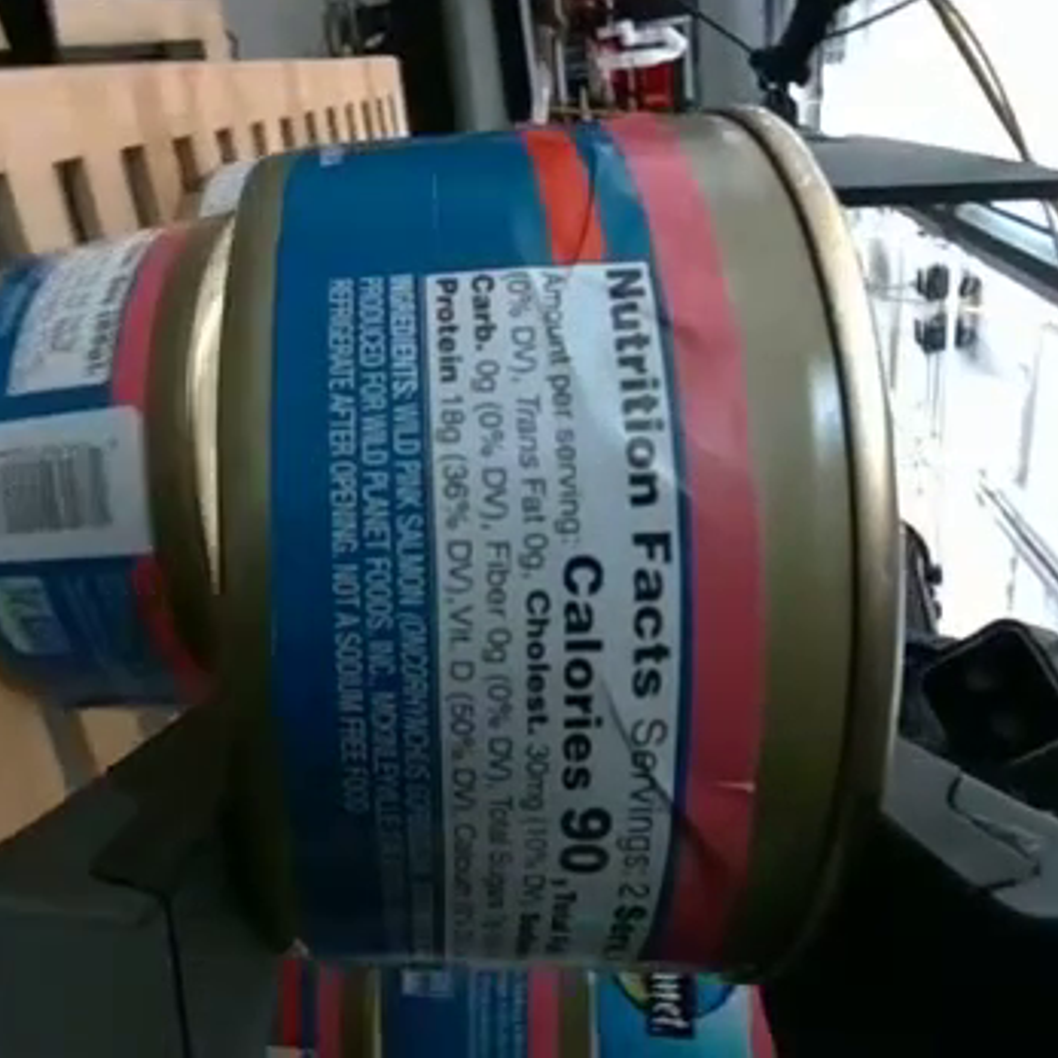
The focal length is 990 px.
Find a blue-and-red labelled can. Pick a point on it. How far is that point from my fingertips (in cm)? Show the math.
Where the fingertips would meet: pixel (505, 691), depth ≈ 11.0 cm
Blue-and-red labelled can: pixel (559, 617), depth ≈ 6.0 cm
Forward = object depth − fingertip depth = 6.0 − 11.0 = -5.0 cm
Right of the fingertips ≈ -0.1 cm
Down from the fingertips ≈ -1.3 cm
Total distance = √(forward² + right² + down²) = √((-5.0)² + (-0.1)² + (-1.3)²) = 5.2 cm
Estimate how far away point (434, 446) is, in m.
0.06
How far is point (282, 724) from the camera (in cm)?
6.3
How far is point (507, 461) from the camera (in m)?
0.06
